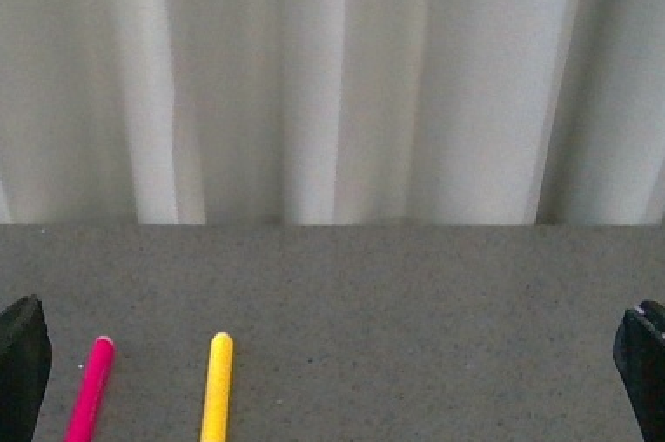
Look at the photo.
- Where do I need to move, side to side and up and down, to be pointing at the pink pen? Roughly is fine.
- left 0.12 metres; down 0.29 metres
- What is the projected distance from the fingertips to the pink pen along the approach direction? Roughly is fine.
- 0.21 metres
